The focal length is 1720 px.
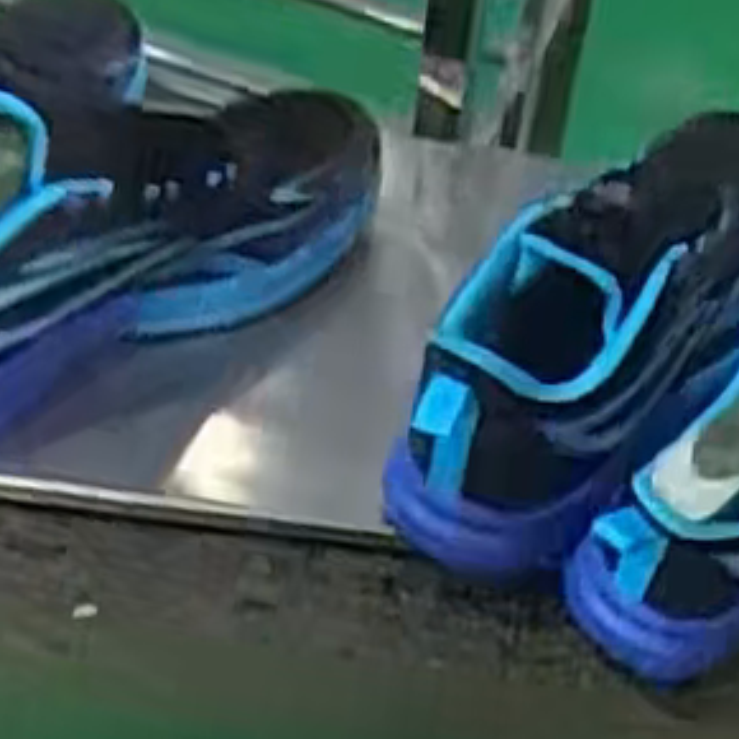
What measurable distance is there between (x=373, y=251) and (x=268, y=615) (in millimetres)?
222

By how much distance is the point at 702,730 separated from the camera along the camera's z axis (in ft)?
2.433

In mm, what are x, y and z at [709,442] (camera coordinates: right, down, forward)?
(132, 28, 662)

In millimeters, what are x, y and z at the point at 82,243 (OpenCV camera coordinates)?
(-115, -51, 704)

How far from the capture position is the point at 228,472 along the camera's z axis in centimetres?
74.9

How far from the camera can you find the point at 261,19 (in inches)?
45.17

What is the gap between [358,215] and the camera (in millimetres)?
784

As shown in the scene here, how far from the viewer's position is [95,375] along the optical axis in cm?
77.3

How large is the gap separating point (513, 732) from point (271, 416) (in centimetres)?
17.6

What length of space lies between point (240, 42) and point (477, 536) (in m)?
0.575

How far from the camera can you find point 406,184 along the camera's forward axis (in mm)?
890

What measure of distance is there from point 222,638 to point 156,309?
0.149 metres

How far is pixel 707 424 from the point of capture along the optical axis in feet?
2.161

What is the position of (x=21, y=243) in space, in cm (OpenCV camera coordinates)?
(-13.5, -4.9, 68.2)

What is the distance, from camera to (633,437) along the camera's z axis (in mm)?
685

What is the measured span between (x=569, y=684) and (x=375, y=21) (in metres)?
0.525

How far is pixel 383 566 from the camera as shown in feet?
2.407
